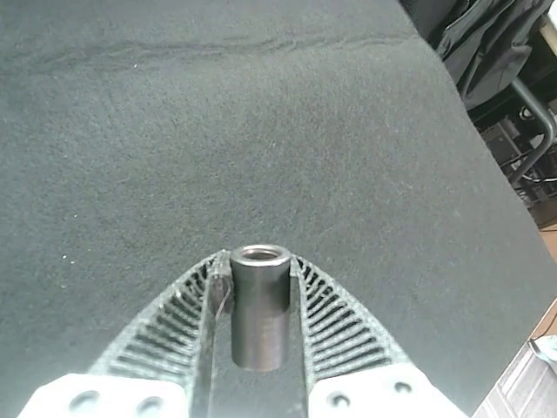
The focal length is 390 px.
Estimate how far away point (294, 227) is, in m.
0.244
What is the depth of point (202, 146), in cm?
23.5
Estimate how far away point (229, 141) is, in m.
0.246
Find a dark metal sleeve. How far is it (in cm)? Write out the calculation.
Location: (261, 305)
Opposite edges: (261, 245), (261, 371)
Size in the image = 371 - 245 = 126 px
Real size ~ 4.1 cm
Depth = focal length * real size / size in the image = 390 * 4.1 / 126 = 12.7 cm
